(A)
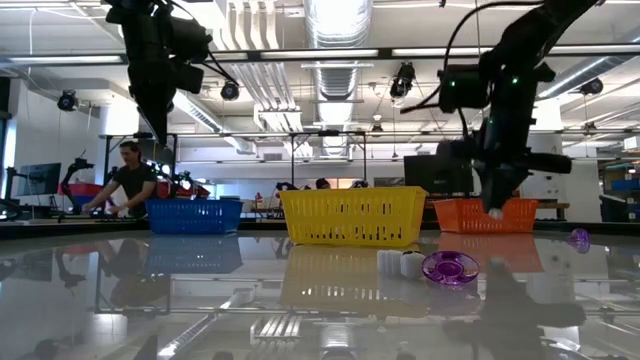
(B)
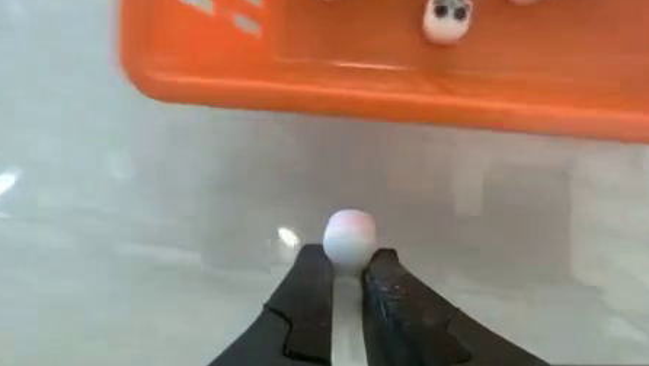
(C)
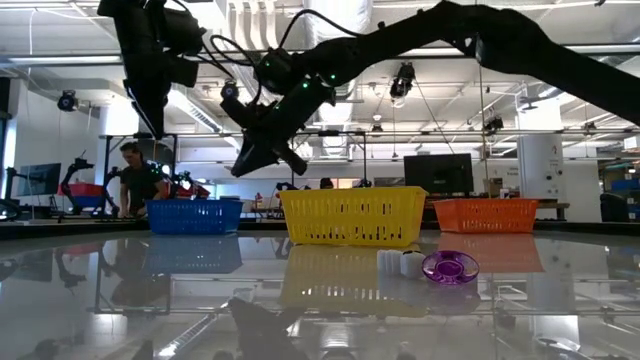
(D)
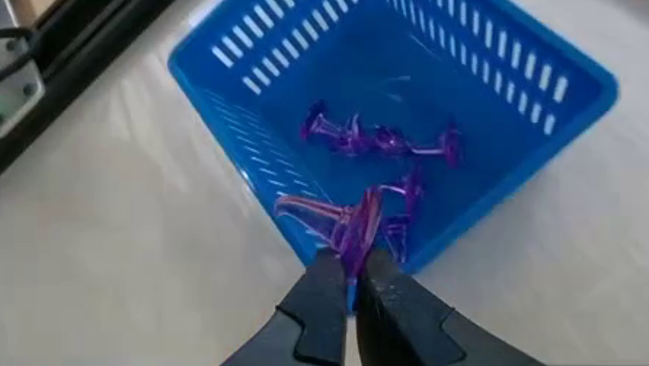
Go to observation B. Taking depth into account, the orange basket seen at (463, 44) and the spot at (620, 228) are 7 centimetres apart.
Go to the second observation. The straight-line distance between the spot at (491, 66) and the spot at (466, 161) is 3 centimetres.
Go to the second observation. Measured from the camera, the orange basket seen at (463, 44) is 13 centimetres away.
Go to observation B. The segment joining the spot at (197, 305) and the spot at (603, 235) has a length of 12 centimetres.
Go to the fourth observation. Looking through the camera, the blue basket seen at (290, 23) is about 24 centimetres away.
